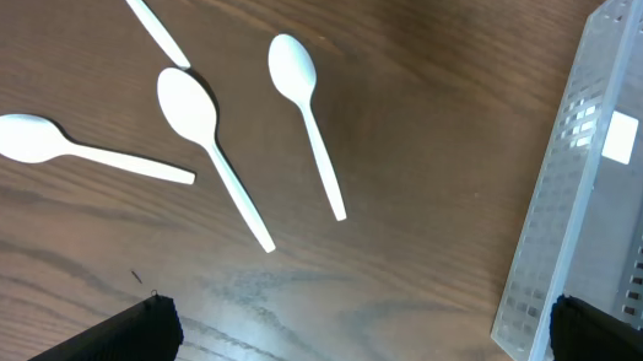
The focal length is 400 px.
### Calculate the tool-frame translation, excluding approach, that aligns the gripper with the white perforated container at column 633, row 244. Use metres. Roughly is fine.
right by 0.25 m, down by 0.14 m

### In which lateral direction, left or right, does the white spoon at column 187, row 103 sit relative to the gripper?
left

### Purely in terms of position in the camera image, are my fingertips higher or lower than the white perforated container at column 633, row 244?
lower

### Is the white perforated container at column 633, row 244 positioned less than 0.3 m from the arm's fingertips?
no

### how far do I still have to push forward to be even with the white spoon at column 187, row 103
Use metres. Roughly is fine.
0.25 m

